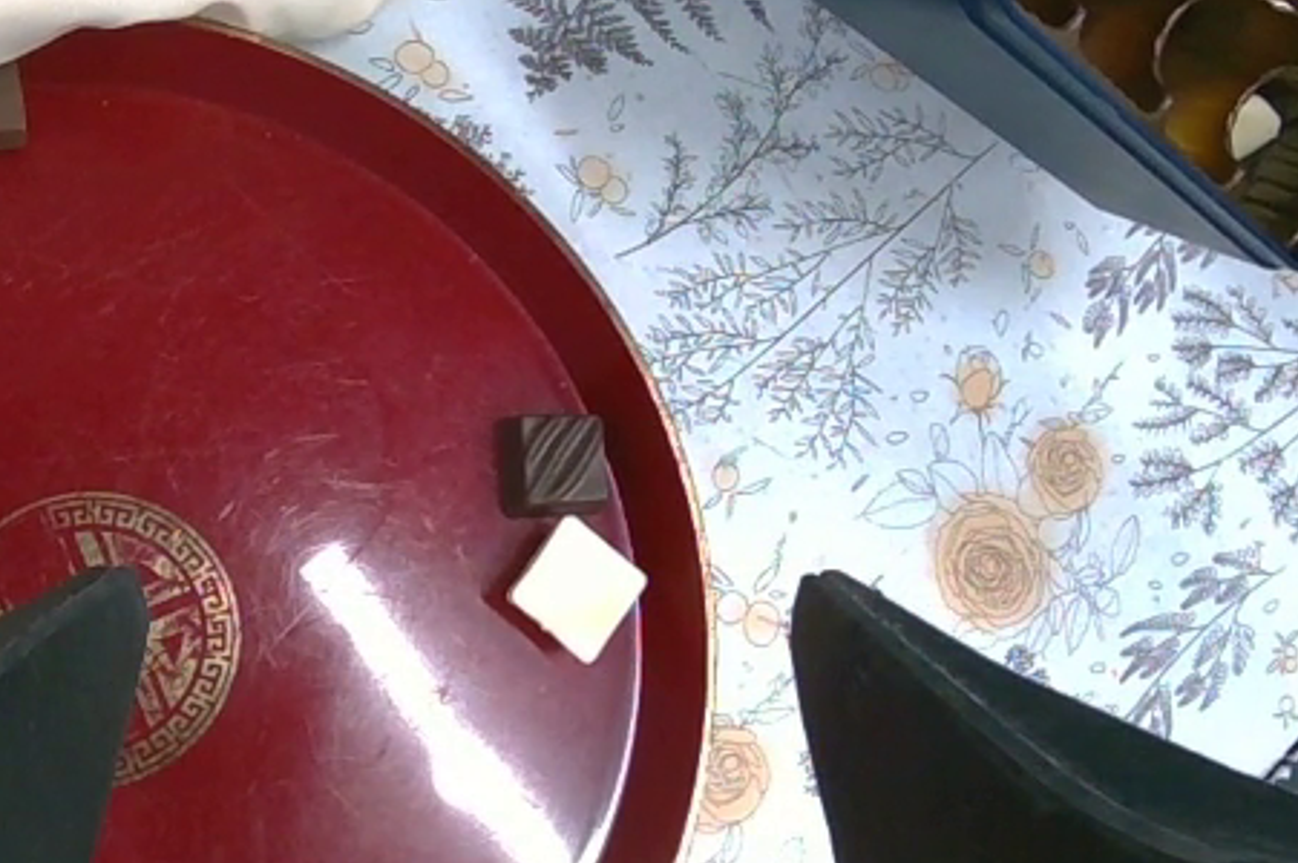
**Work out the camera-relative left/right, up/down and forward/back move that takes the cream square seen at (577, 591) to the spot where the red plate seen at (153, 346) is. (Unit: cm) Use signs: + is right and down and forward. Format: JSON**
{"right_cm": -10.5, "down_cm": -6.1, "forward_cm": -0.2}

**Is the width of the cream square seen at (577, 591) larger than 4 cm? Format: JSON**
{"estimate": false}

